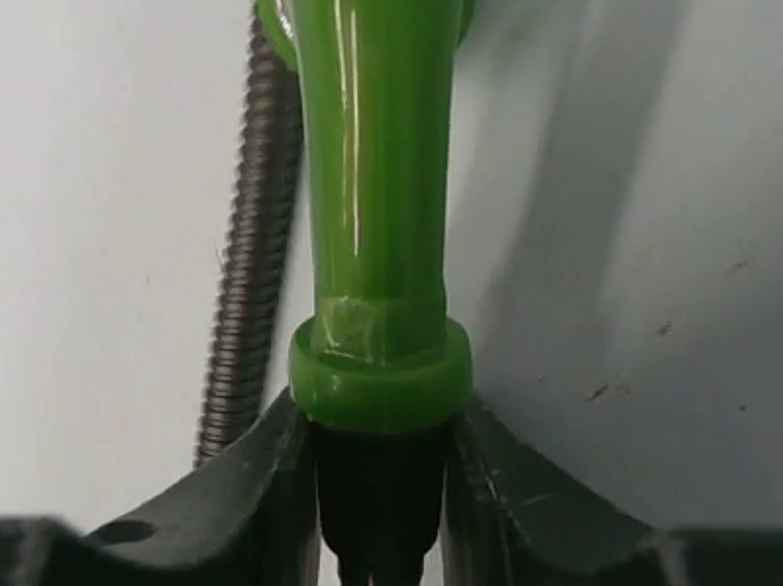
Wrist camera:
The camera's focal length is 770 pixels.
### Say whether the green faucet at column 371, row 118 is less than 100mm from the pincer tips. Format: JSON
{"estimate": true}

